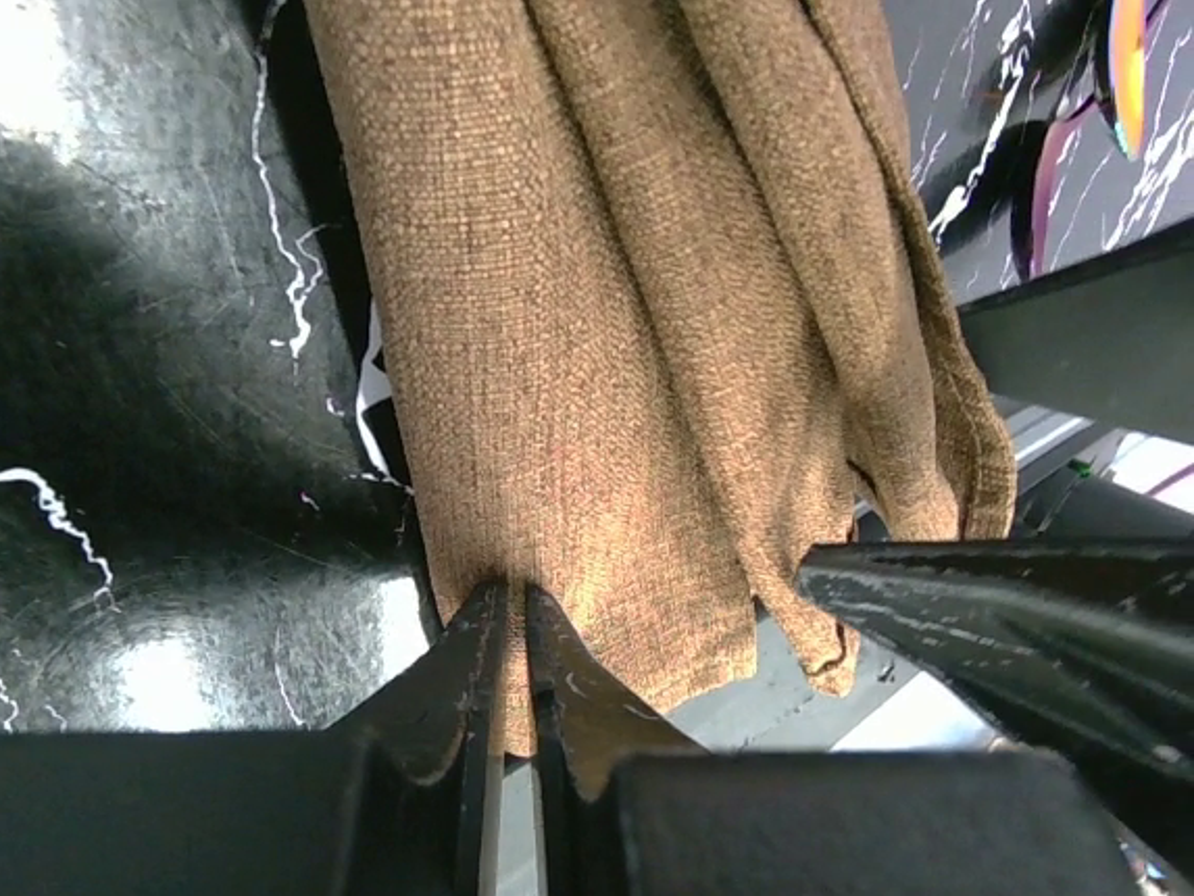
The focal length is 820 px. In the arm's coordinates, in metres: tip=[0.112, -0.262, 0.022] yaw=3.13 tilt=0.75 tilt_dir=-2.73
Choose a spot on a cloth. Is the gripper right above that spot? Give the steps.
Cloth: at (663, 299)
Spot straight below the gripper: (473, 572)
Offset right in the picture ≈ 0.013 m
Offset up in the picture ≈ 0.060 m
Picture right, in the arm's axes = (cos(yaw), sin(yaw)) = (cos(3.13), sin(3.13)) = (-1.000, 0.012)
Picture up, in the arm's axes = (-sin(yaw), cos(yaw)) = (-0.012, -1.000)
Move = offset right · picture right + offset up · picture up = 0.013 · (-1.000, 0.012) + 0.060 · (-0.012, -1.000) = (-0.014, -0.060) m
New position = tip + move = (0.112, -0.262) + (-0.014, -0.060) = (0.098, -0.322) m
Distance to move = √((-0.014)² + (-0.060)²) = 0.062 m
Lined up (within 0.02 m)? 0.062 ≥ 0.02, so no
